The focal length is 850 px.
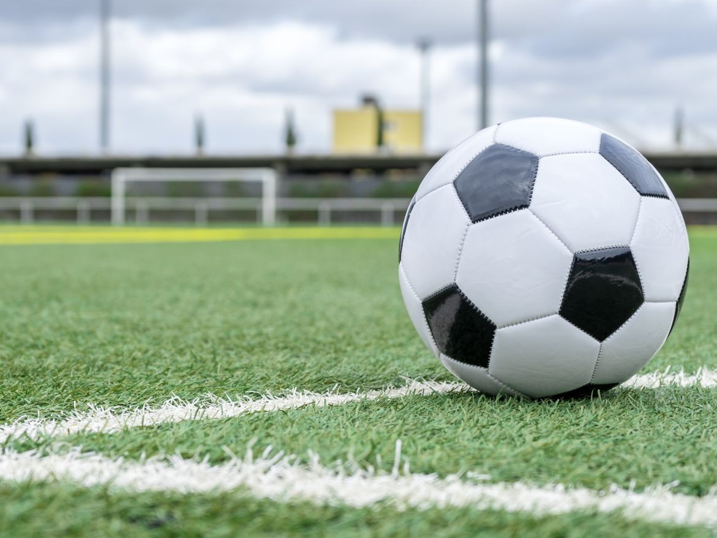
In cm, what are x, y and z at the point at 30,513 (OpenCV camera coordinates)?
(-53, 40, 136)

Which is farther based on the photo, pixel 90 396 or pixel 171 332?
pixel 171 332

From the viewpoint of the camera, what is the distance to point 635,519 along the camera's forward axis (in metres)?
1.39

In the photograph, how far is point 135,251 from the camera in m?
11.2

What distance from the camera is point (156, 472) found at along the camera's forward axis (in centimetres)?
159

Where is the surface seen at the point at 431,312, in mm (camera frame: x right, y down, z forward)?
(209, 123, 2418)

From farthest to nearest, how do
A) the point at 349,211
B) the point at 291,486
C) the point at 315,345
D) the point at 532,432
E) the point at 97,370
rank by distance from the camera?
the point at 349,211 → the point at 315,345 → the point at 97,370 → the point at 532,432 → the point at 291,486

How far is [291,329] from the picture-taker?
3.87 m

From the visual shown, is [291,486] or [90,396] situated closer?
[291,486]

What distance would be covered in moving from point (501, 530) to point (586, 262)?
106 centimetres

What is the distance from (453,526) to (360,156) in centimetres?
4592

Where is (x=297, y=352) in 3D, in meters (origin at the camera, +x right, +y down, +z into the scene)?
(-0.23, 0.32, 3.24)

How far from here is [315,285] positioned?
6213mm

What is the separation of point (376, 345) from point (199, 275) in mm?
3973

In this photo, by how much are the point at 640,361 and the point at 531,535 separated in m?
1.21

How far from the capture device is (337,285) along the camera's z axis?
6224 mm

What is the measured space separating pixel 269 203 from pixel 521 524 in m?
24.6

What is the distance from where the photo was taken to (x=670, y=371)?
292 centimetres

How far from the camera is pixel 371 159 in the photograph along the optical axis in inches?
1836

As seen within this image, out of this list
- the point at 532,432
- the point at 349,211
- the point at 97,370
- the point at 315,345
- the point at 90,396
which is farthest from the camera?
the point at 349,211

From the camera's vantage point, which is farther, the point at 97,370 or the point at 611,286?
the point at 97,370

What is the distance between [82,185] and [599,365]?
3529cm

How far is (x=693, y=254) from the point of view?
11.0 metres
